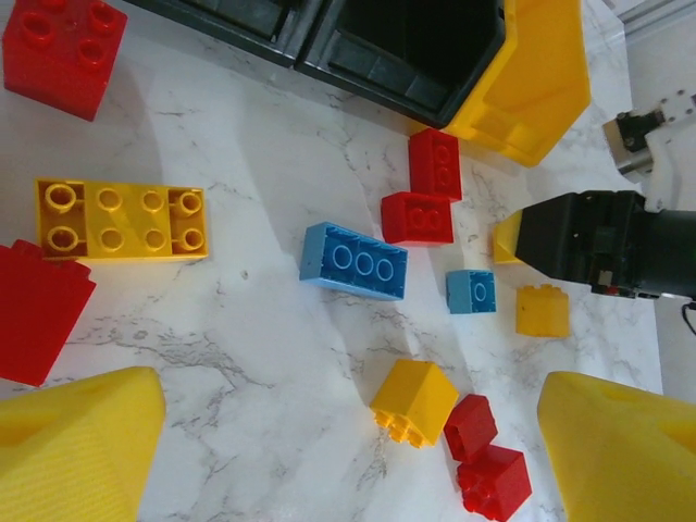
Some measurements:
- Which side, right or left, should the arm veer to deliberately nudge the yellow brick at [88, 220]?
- Left
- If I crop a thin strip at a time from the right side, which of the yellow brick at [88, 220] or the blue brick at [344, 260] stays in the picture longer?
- The yellow brick
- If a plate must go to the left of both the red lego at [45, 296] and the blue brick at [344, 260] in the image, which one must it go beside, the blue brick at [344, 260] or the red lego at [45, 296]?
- The red lego
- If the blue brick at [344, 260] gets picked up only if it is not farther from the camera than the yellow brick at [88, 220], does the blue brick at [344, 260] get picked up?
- No
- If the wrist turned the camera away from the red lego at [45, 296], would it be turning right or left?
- Right
